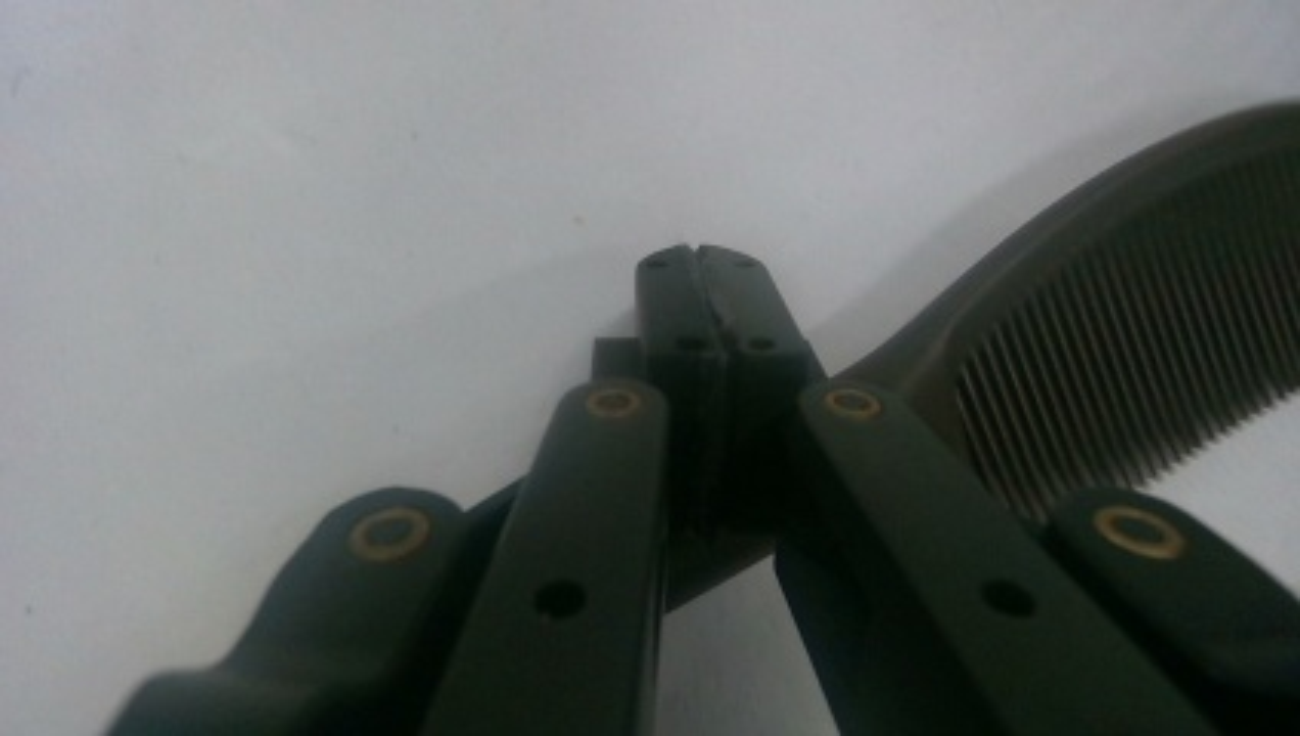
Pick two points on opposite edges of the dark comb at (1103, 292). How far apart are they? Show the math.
Actual size ≈ 4.6 cm
Edges: (1052, 209), (1199, 446)
Apparent size = sqrt((1199 - 1052)^2 + (446 - 209)^2) = 279 px
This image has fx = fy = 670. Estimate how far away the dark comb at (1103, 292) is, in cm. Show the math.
Distance = focal length * actual size / apparent size = 670 * 4.6 / 279 = 11.0 cm
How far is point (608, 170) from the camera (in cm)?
11.3
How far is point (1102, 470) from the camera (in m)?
0.103
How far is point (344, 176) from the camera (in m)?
0.109
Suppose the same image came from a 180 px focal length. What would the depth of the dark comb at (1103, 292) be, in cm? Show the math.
Distance = focal length * actual size / apparent size = 180 * 4.6 / 279 = 3.0 cm
